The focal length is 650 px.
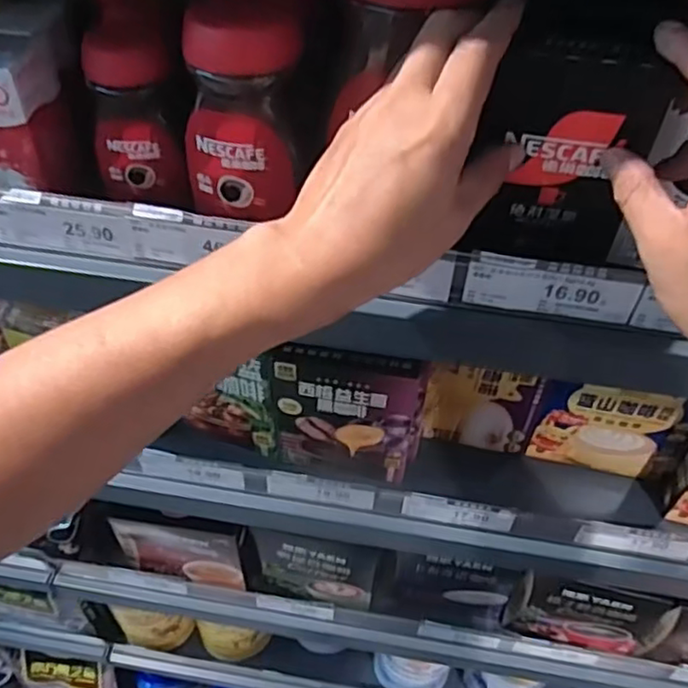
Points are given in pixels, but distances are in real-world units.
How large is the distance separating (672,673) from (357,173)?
0.80 metres

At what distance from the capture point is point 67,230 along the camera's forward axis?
1.368 feet

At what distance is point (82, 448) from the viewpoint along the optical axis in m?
0.29

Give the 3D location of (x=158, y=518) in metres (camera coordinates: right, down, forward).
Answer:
(-0.215, 0.203, 0.755)

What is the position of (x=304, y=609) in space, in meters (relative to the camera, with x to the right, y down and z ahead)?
(-0.050, 0.339, 0.827)

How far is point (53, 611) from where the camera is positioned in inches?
38.94

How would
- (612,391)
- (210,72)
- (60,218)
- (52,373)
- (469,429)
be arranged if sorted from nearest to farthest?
(52,373) < (210,72) < (60,218) < (612,391) < (469,429)

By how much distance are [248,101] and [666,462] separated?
1.642 ft

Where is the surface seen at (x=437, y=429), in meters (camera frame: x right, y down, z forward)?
(0.095, 0.086, 0.655)

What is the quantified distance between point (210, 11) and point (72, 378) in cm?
20.6

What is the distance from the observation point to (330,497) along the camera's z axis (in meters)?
0.60

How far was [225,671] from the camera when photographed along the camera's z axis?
3.438 feet

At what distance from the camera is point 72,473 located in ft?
0.96

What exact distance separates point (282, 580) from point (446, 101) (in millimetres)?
673

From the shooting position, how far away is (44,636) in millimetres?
1083

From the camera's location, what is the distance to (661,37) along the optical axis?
28.7cm

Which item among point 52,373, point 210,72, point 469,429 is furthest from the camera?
point 469,429

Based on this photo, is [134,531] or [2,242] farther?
[134,531]

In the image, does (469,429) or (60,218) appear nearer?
(60,218)

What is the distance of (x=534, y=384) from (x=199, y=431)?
325 mm

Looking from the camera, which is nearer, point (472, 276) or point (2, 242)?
point (472, 276)

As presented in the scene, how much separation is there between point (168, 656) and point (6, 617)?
0.29 m

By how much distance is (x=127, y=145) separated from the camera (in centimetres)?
41.8
